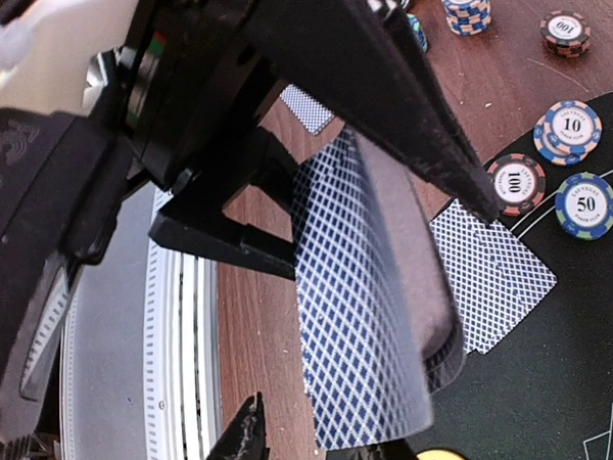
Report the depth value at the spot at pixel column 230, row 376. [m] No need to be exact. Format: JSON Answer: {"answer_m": 0.29}
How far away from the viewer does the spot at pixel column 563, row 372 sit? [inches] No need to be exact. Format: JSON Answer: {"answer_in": 6}
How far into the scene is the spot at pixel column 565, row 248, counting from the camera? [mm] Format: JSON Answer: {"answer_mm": 162}
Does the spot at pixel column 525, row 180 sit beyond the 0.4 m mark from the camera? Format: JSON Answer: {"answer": false}
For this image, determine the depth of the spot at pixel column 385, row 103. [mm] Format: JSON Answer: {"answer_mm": 62}
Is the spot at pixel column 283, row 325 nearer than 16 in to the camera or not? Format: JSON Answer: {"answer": true}
